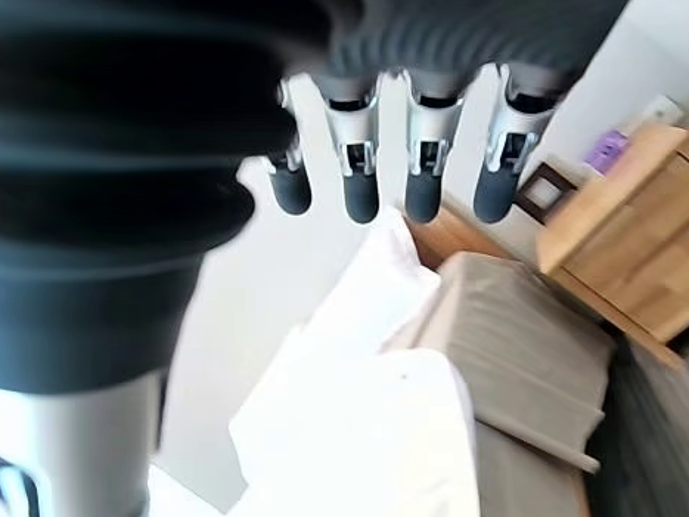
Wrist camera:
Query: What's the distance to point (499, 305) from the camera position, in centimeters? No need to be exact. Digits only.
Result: 109
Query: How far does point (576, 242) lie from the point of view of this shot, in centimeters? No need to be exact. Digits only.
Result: 106
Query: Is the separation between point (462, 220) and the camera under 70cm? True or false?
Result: false
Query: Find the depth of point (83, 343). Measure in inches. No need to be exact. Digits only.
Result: 3
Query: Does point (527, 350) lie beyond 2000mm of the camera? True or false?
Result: false
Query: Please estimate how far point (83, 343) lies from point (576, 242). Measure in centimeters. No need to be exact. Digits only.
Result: 115
